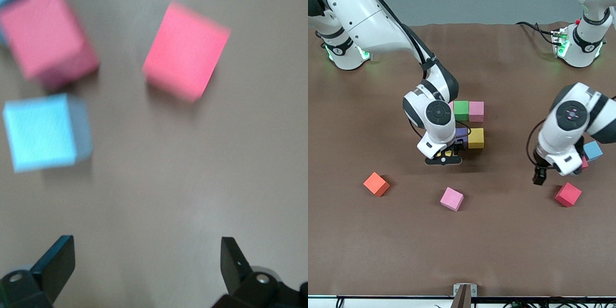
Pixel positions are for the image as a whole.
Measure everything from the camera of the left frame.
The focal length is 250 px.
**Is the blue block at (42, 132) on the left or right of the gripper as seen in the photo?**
left

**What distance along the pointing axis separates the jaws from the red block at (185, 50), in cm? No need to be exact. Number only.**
8

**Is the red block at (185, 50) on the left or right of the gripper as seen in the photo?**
right

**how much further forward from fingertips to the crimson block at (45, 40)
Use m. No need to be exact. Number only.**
0.07

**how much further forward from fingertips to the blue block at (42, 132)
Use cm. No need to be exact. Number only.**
7

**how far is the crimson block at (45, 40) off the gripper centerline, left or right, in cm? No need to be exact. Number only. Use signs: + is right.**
-10

